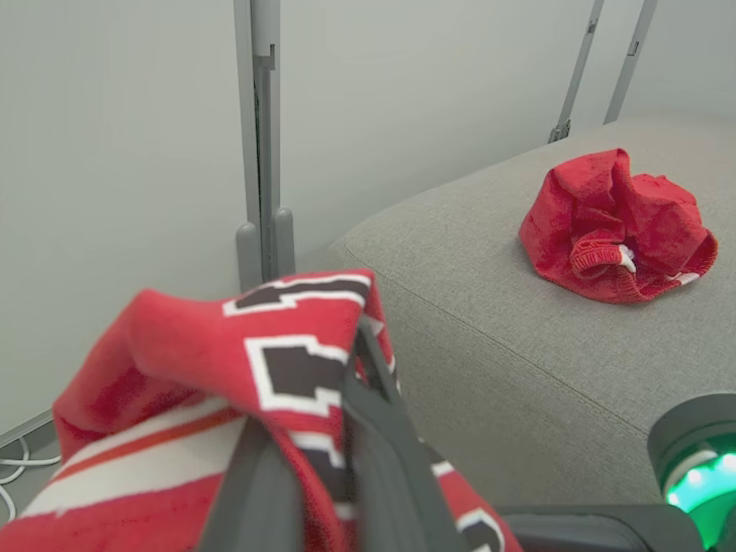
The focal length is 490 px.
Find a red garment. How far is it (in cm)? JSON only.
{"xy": [619, 241], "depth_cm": 44.1}
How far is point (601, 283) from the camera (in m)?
0.453
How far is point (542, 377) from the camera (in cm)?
41.8
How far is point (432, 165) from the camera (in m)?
1.117
